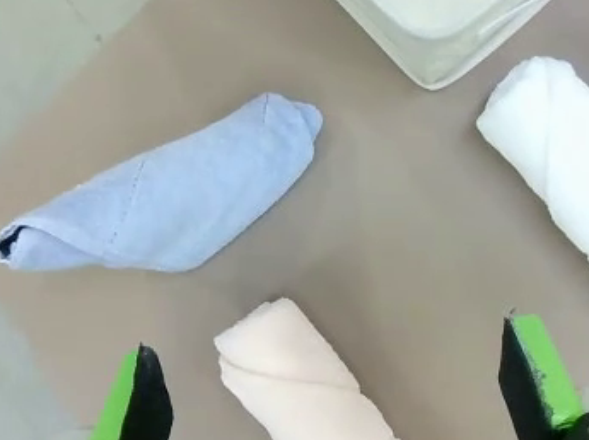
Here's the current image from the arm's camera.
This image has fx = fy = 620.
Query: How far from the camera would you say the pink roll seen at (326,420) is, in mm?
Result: Maybe 449 millimeters.
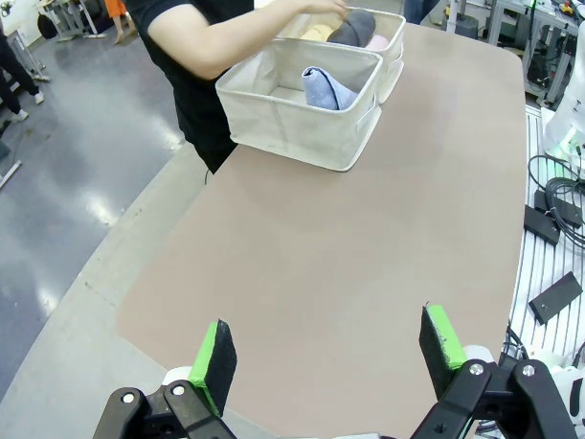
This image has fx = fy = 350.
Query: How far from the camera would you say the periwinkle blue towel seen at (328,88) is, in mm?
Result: Maybe 554 millimeters.
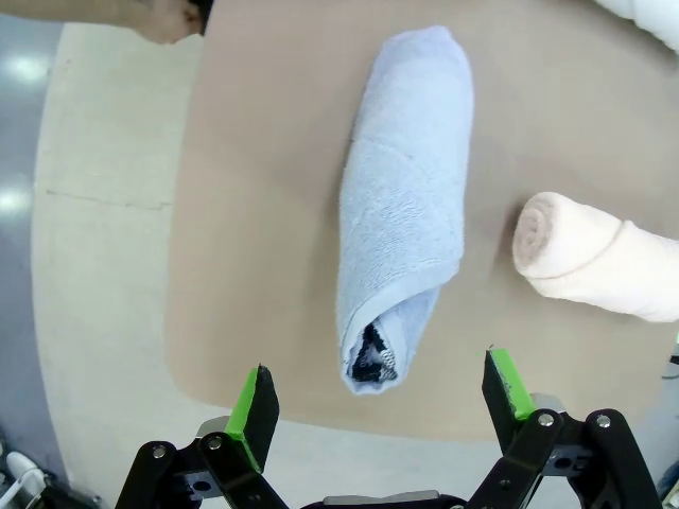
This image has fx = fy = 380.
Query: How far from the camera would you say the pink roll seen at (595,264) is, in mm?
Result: Maybe 244 millimeters.
